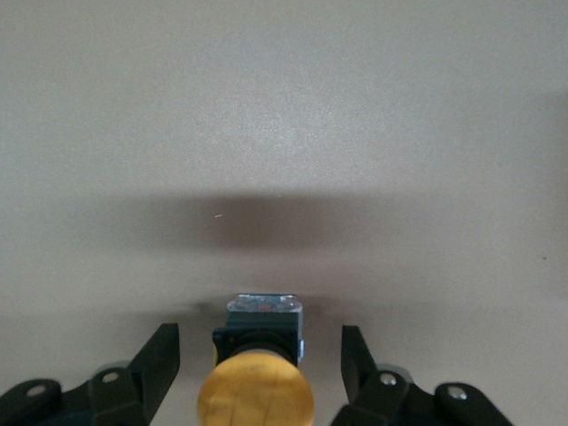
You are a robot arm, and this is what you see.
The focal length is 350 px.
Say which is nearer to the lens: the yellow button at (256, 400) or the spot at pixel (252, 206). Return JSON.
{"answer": "yellow button at (256, 400)"}
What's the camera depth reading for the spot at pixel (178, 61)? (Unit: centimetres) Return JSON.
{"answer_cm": 17.8}
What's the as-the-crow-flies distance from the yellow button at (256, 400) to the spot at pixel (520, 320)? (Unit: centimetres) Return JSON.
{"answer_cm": 16.3}
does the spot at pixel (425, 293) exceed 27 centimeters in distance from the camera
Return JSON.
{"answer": false}
